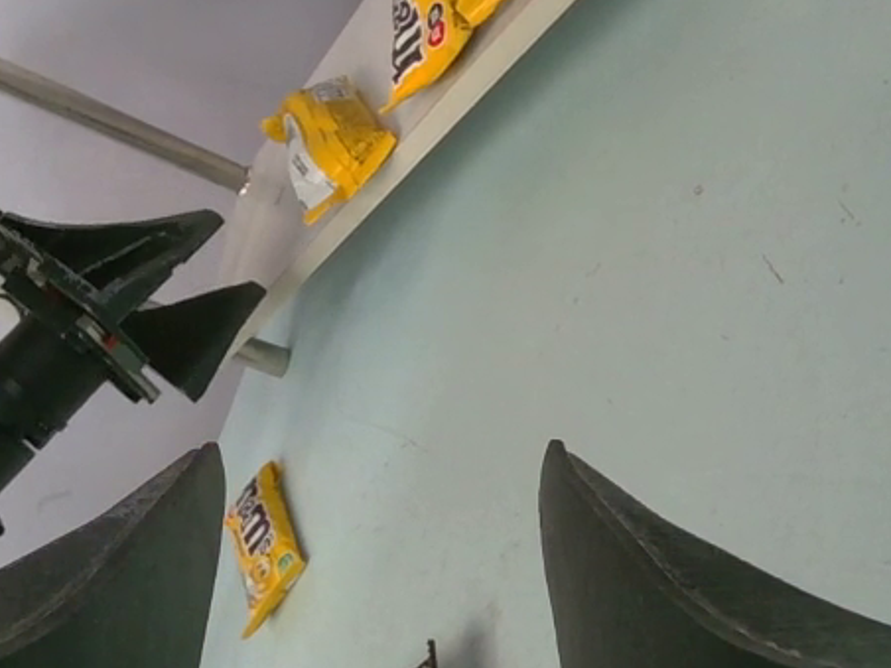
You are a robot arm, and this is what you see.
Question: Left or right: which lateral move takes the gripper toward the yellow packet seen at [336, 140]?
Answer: left

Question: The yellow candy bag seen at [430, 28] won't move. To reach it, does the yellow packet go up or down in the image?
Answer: up

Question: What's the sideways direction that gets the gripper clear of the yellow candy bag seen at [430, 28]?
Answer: left

